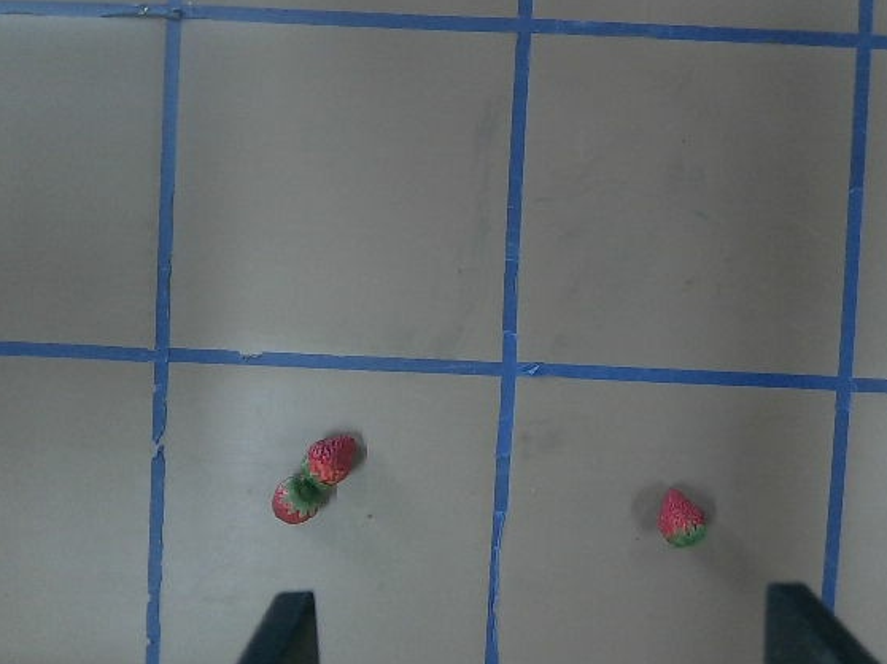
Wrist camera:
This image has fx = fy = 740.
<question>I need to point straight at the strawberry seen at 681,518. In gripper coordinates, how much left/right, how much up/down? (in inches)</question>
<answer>right by 4.7; down by 3.8</answer>
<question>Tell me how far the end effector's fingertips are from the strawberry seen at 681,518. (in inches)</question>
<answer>14.2</answer>
